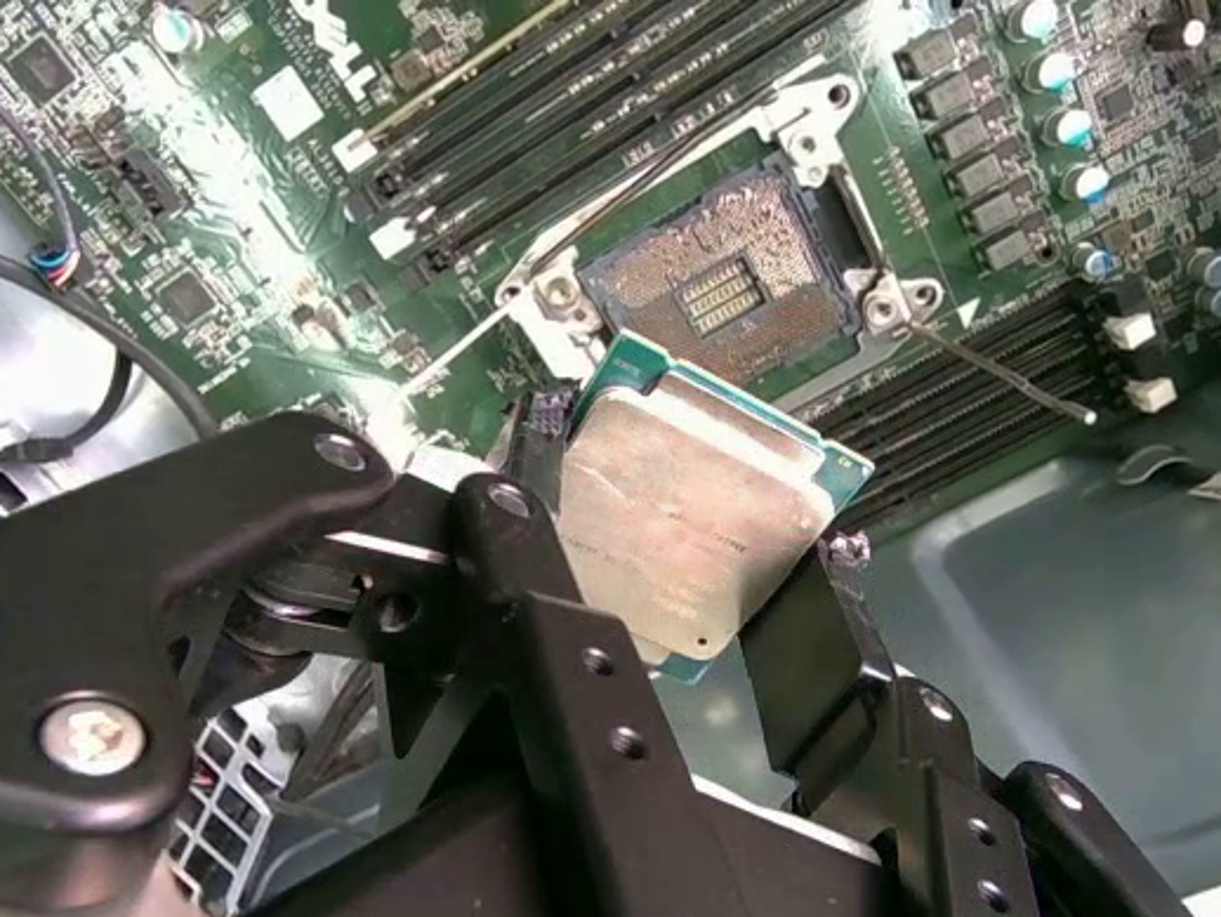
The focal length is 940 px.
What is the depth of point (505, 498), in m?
0.116
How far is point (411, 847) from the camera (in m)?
0.073
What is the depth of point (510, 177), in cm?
22.9
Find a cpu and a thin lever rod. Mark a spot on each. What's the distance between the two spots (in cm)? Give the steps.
Cpu: at (689, 517), depth ~ 14.8 cm
Thin lever rod: at (1026, 387), depth ~ 25.3 cm
Offset across the image ~ 10.9 cm
Depth offset = 25.3 - 14.8 = 10.5 cm
Total distance = sqrt(offset across the image**2 + depth offset**2) = sqrt(10.9**2 + 10.5**2) = 15.1 cm
